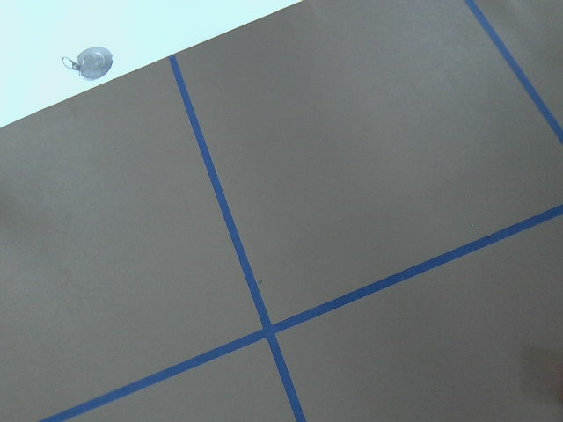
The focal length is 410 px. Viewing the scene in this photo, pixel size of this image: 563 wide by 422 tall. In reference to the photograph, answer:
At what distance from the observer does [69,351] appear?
482 millimetres

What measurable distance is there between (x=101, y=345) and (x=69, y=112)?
32.4 cm

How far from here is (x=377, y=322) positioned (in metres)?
0.450

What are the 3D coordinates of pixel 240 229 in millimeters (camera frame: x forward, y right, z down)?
(498, -50, 21)

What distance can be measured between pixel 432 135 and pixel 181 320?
14.72 inches

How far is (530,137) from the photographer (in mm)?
485

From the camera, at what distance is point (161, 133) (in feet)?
1.799

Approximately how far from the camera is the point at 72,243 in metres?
0.520

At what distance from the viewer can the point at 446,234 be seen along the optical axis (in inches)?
18.37

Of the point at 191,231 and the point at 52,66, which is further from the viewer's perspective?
the point at 52,66

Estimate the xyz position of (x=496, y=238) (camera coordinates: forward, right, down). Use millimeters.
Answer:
(459, 242, 29)

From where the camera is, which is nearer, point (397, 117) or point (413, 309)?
point (413, 309)

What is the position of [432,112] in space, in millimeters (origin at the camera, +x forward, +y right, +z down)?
(509, 188, -124)

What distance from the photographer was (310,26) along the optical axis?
566 mm

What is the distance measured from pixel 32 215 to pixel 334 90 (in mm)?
430

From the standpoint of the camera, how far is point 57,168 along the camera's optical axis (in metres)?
0.553

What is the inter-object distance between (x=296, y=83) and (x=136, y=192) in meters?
0.255

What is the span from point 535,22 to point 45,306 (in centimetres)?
71.8

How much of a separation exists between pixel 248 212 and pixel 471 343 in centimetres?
28.8

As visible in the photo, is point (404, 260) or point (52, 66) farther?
point (52, 66)

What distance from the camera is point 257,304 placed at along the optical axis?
1.545 feet

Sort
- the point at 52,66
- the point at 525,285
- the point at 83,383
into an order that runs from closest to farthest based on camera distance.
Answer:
1. the point at 525,285
2. the point at 83,383
3. the point at 52,66

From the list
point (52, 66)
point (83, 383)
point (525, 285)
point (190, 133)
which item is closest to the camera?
point (525, 285)
